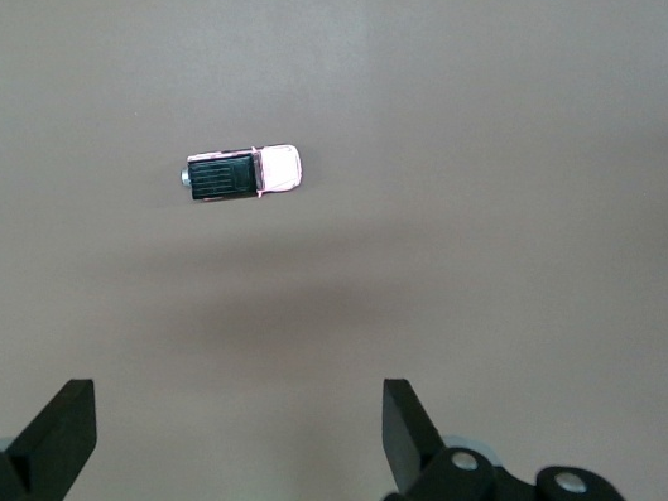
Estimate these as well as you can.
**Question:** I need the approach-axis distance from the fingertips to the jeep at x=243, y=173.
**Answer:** I'd say 37.3 cm.

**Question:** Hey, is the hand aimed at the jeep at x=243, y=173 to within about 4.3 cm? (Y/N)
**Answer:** N

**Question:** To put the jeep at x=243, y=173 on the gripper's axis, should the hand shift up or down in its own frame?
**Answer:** It's up in the gripper's frame.

